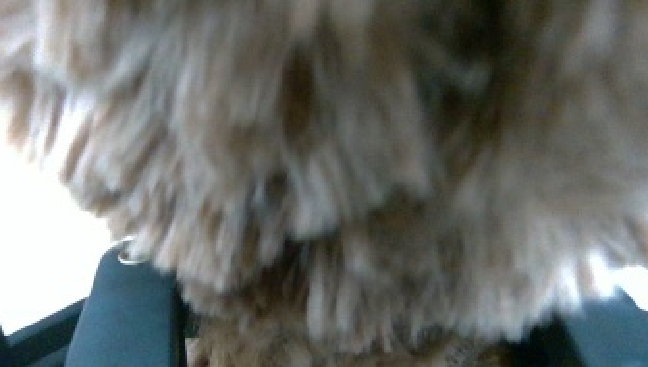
the surface at x=49, y=259 depth value (centimetres) = 21.5
the surface at x=0, y=279 depth value (centimetres) = 20.7
the surface at x=14, y=284 depth value (centimetres) = 20.5
the surface at x=31, y=265 depth value (centimetres) = 21.3
